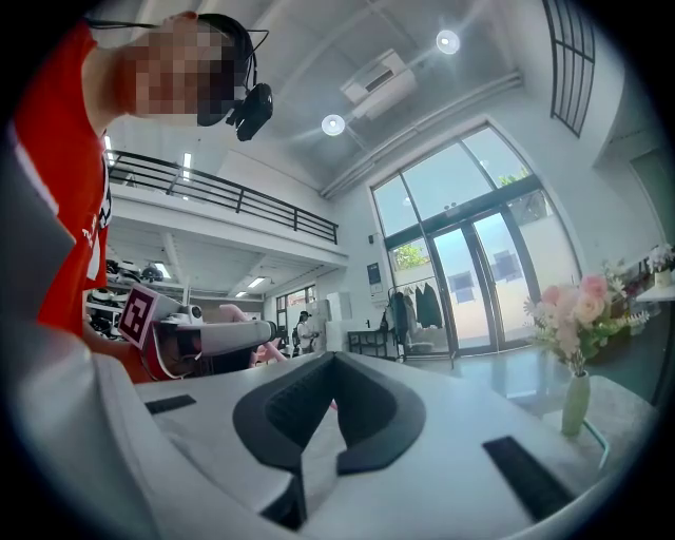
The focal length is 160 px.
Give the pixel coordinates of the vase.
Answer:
(576, 400)

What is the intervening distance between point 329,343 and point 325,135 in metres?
5.43

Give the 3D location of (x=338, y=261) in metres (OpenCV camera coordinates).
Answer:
(0.009, -0.208, 3.995)

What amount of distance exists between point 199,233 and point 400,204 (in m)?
4.36

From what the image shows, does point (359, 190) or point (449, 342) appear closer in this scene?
point (449, 342)

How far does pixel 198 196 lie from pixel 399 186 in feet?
15.53

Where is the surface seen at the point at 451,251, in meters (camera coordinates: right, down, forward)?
(2.369, -0.369, 2.885)

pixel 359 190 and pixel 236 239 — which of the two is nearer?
pixel 236 239

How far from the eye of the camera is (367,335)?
129.08 inches

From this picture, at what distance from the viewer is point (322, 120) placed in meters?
3.17

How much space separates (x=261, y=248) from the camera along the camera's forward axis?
9.374 ft

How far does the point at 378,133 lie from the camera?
3609 mm

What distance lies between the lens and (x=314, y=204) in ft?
14.28

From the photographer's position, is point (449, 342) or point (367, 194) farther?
point (367, 194)

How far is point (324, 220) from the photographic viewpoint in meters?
4.19

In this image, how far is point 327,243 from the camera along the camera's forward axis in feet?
12.64

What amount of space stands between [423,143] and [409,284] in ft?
11.30

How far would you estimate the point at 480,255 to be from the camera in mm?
2456
